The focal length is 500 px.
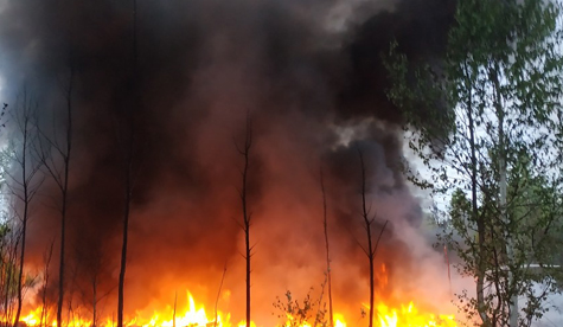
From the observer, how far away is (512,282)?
1121 centimetres

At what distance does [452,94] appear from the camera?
43.5 ft

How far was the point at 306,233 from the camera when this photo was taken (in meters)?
34.3

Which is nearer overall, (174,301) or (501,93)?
(501,93)

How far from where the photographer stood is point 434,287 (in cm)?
3303

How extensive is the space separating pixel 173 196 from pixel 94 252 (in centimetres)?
731

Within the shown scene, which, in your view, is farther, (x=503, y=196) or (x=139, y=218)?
(x=139, y=218)

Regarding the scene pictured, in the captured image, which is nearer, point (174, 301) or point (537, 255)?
point (537, 255)

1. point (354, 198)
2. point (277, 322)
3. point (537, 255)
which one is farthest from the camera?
point (354, 198)

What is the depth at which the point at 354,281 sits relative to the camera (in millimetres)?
33517

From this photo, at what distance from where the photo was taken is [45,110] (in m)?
33.8

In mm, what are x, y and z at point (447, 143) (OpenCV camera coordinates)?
(4231, -490, 13503)

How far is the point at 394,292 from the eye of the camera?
1287 inches

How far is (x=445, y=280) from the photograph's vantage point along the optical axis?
33565 millimetres

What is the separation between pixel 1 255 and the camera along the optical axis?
3098 cm

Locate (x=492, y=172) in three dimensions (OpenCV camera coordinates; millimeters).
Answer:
(5016, 230, 12687)

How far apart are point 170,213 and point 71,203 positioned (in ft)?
22.9

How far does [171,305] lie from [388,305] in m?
14.2

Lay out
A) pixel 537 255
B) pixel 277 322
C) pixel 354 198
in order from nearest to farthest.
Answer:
pixel 537 255 < pixel 277 322 < pixel 354 198

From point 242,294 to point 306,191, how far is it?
845 centimetres

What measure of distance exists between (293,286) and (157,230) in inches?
406

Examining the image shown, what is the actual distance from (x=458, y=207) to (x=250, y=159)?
24422mm

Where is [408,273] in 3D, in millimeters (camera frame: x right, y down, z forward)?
(8177, 7213, 33671)
